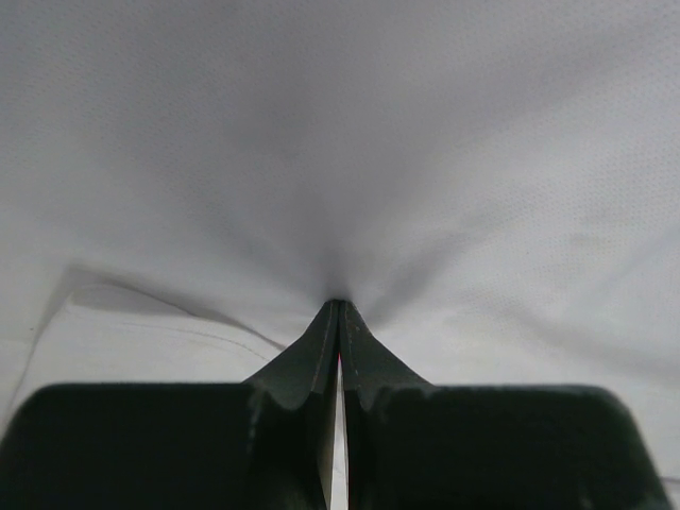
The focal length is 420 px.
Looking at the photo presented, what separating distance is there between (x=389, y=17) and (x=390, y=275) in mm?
74

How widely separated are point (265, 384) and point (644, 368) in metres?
0.160

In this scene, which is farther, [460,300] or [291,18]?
[460,300]

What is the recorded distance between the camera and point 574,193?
0.107m

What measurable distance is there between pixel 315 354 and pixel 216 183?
0.177 ft

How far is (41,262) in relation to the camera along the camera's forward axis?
13.4cm

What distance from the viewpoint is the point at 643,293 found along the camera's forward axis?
5.10 inches

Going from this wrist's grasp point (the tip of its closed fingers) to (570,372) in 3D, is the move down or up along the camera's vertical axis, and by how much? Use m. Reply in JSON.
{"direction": "down", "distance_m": 0.025}

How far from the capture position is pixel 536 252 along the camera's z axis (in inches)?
4.78

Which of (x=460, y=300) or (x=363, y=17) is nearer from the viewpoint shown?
(x=363, y=17)

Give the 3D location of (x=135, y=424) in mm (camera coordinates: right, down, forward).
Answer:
(-14, 11, 29)

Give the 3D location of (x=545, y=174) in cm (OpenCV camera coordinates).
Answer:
(5.4, -2.4, 10.3)

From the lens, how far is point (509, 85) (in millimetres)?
89

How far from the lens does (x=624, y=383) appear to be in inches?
6.55

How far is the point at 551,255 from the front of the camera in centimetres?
12.2

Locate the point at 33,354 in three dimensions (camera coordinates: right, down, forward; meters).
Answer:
(-0.128, 0.037, 0.174)

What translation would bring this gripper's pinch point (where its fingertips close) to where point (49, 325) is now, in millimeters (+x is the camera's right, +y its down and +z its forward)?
(-109, 5, 9)

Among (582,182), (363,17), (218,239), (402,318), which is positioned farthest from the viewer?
(402,318)

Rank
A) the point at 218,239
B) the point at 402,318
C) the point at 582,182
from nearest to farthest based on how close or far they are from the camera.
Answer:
1. the point at 582,182
2. the point at 218,239
3. the point at 402,318

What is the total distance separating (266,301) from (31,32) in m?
0.095

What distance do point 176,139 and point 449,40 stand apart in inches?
2.68

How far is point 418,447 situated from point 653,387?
0.634ft

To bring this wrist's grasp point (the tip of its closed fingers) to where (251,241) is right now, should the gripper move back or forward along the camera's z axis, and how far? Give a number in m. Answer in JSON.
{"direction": "back", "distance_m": 0.024}

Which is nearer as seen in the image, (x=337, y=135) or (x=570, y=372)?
(x=337, y=135)

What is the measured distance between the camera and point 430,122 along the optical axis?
9.6cm

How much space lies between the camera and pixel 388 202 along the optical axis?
0.369ft

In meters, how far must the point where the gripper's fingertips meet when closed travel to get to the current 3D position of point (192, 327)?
0.053
